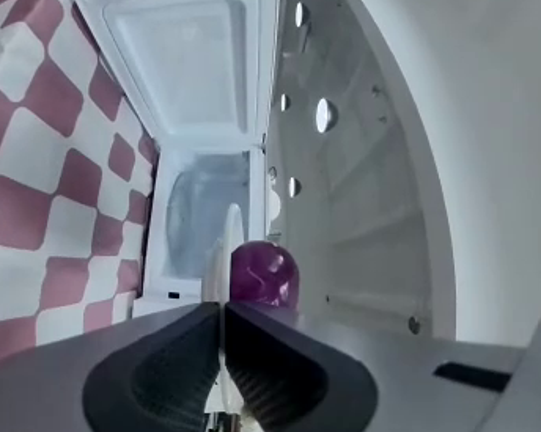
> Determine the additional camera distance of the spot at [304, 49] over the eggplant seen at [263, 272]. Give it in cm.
439 centimetres
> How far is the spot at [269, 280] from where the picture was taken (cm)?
12 centimetres
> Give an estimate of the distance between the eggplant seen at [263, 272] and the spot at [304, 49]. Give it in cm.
576 centimetres
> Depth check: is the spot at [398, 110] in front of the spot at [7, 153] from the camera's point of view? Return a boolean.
False
